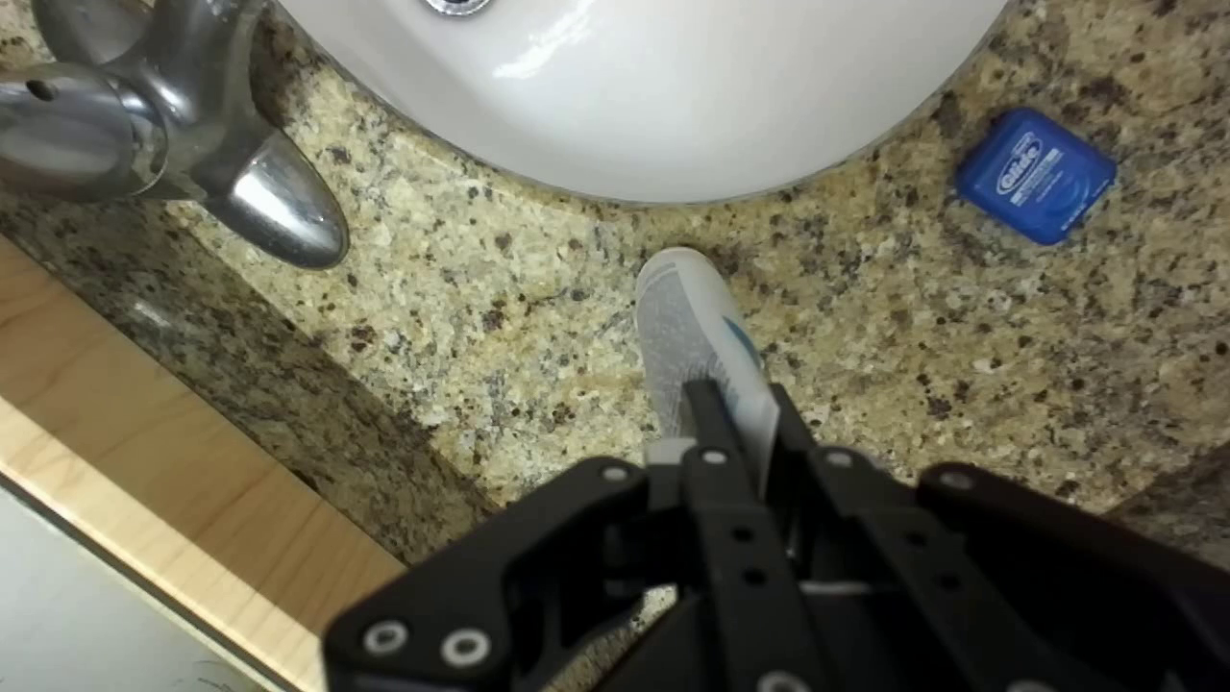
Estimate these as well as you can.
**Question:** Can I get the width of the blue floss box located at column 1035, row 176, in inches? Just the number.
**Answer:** 2.0

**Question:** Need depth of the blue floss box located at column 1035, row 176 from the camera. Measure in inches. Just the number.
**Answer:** 11.2

